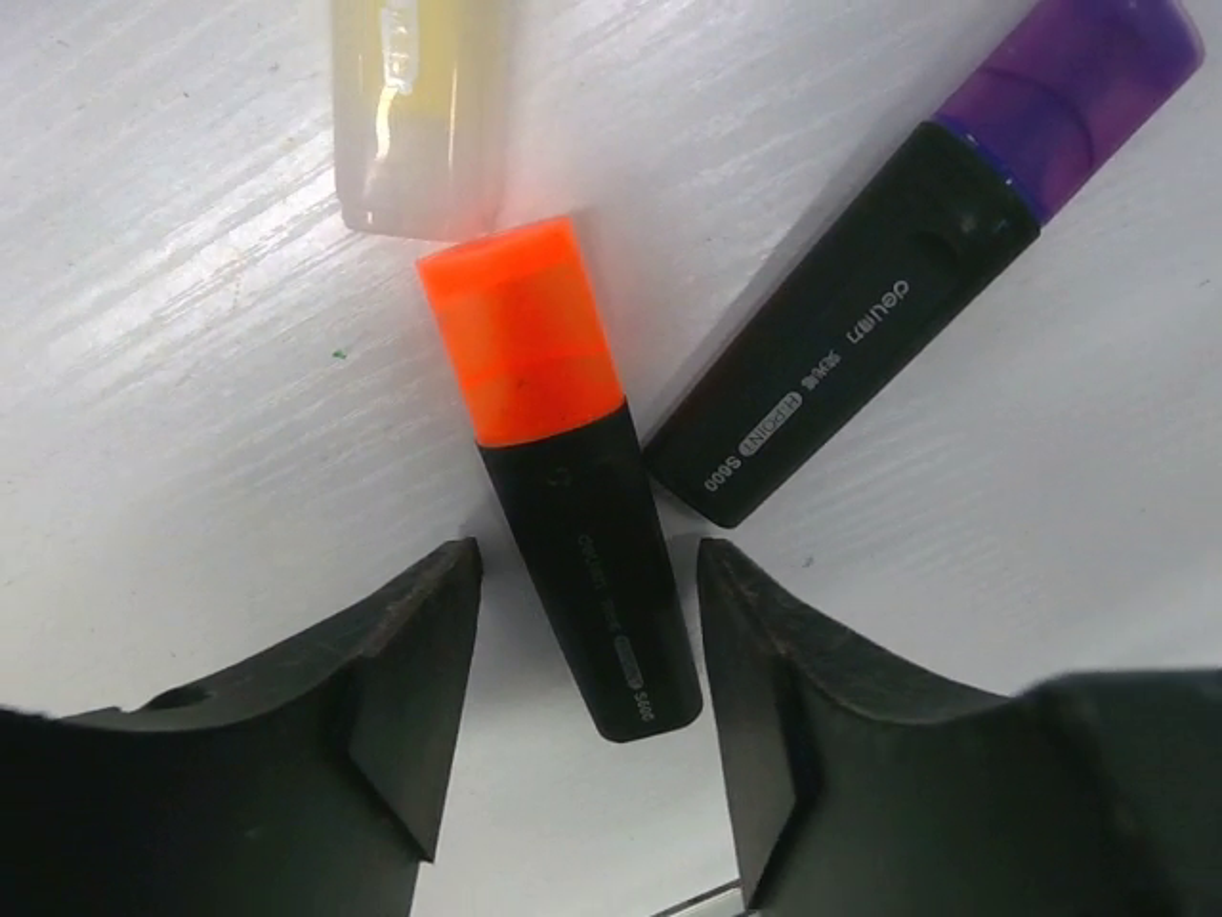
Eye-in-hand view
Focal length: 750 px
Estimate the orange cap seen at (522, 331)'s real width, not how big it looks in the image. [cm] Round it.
3 centimeters.
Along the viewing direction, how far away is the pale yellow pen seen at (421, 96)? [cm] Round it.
11 centimeters.
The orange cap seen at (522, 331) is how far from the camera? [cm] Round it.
12 centimeters.
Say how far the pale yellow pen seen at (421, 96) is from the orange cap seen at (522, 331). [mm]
37 millimeters.
